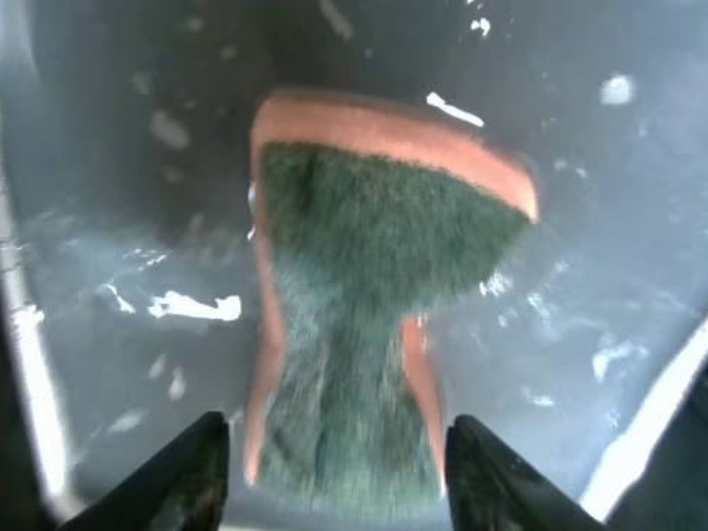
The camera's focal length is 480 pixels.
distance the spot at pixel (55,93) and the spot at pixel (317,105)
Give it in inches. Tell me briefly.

Best guess: 2.1 inches.

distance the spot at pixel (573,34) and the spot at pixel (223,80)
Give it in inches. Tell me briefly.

Best guess: 2.6 inches.

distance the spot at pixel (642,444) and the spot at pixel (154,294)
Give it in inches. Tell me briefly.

Best guess: 5.4 inches.

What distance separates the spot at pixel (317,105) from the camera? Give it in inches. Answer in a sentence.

The spot at pixel (317,105) sits about 3.5 inches away.

